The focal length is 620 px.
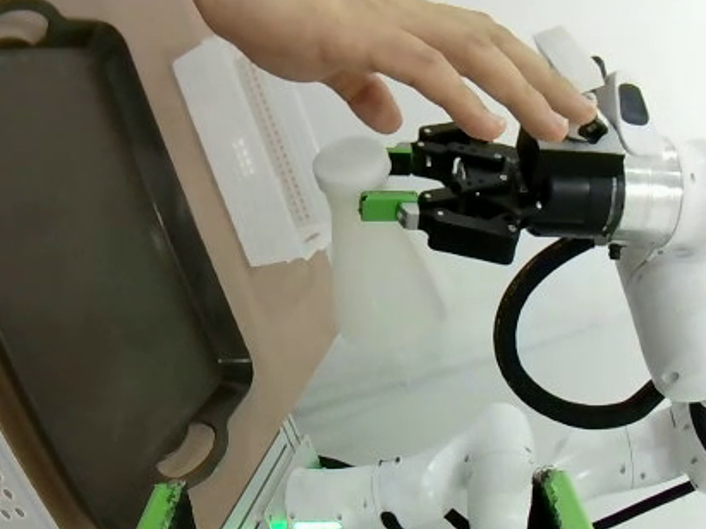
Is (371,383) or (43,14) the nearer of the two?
(43,14)

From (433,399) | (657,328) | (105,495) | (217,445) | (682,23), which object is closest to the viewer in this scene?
(105,495)

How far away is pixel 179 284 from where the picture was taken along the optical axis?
585mm

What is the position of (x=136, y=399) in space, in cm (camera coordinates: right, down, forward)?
(-17.5, 10.7, 47.5)

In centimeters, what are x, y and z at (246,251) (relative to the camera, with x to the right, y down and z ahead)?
(-12.8, -1.6, 74.7)

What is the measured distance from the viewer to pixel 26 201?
16.41 inches

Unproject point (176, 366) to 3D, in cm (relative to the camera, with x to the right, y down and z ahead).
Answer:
(-16.0, 9.1, 54.3)

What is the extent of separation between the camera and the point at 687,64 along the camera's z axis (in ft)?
4.46

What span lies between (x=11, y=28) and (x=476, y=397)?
6.019 feet

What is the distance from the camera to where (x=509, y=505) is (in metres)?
0.84

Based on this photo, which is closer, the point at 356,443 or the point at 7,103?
the point at 7,103

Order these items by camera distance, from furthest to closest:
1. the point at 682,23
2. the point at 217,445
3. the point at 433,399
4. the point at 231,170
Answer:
the point at 433,399 > the point at 682,23 > the point at 231,170 > the point at 217,445

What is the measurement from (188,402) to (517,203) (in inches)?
13.18

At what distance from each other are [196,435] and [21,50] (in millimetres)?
368

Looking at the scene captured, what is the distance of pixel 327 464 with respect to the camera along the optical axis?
1179 mm

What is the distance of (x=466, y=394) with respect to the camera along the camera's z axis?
201.1cm

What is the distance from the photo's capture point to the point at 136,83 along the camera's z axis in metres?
0.56

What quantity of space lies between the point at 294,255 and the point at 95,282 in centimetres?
29.7

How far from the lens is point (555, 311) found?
1.89m

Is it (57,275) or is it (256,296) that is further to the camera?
(256,296)

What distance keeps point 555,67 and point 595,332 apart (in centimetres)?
164.4

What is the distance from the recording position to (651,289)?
466 mm

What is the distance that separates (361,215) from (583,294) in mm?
1591
